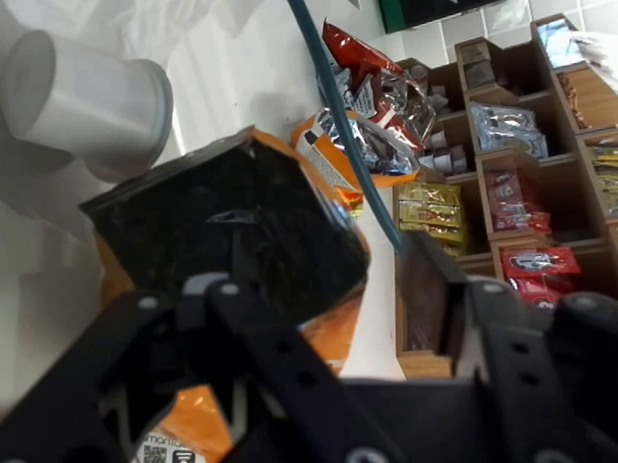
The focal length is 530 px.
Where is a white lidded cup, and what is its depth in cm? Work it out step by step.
Location: (85, 98)
Edge pixels: (71, 153), (99, 54)
Size in the image = sqrt((99 - 71)**2 + (153 - 54)**2) = 103 px
Physical size ~ 3.5 cm
Depth = focal length * physical size / size in the image = 530 * 3.5 / 103 = 18.0 cm
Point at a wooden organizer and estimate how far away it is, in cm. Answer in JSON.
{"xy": [423, 365], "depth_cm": 66.5}
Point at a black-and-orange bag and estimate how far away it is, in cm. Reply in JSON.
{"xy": [285, 243], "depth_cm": 16.4}
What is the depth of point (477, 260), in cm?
73.9
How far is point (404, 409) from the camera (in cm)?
8.9
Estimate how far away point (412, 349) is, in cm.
66.4
